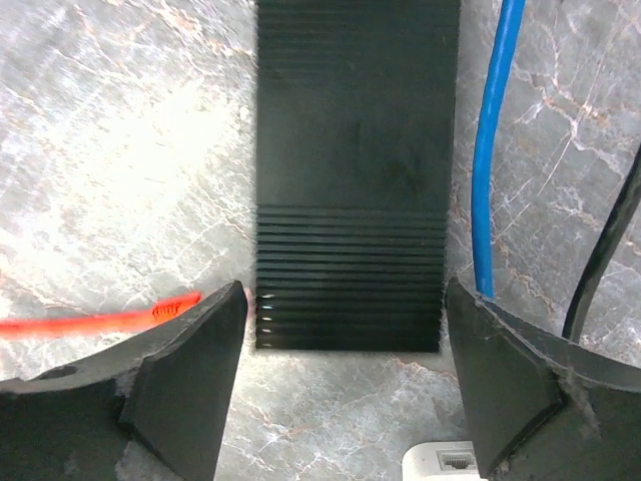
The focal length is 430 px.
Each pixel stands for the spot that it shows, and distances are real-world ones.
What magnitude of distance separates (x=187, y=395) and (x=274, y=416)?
10.4 centimetres

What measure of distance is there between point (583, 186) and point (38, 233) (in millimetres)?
224

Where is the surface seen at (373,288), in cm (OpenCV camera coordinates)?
(1.9, 1.7, 15.0)

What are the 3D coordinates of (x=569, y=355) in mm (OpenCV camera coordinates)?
(50, 23, 82)

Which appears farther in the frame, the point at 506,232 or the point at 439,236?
the point at 506,232

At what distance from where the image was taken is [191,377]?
0.324 ft

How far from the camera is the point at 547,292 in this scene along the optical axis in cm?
17.1

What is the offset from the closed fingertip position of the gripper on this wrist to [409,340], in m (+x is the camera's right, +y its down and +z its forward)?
(0.023, 0.018, 0.002)

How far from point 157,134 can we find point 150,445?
13.2cm

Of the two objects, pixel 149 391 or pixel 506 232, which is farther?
pixel 506 232

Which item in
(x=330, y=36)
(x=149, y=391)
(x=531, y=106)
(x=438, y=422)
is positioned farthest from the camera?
(x=438, y=422)

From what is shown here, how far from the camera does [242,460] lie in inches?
7.67

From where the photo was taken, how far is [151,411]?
7.9cm

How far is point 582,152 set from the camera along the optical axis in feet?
0.532

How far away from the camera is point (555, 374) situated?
0.072 m

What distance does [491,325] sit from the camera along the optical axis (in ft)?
0.335

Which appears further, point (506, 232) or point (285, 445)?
point (285, 445)

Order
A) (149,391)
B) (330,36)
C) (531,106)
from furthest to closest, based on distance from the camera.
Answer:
(531,106), (330,36), (149,391)

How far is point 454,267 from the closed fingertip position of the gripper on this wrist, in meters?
0.052

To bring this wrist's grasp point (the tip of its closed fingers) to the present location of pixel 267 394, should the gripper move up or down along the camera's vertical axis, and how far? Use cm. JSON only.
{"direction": "down", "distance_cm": 4.9}

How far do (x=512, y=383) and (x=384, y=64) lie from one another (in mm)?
104

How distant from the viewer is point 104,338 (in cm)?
19.3

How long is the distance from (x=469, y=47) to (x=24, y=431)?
0.171 metres

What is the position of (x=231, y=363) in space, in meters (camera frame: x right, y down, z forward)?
(-0.026, 0.037, 0.132)

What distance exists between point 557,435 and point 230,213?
141 millimetres

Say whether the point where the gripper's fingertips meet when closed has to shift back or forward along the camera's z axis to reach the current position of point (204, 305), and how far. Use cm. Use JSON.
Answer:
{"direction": "back", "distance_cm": 2.8}

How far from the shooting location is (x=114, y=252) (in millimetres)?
187
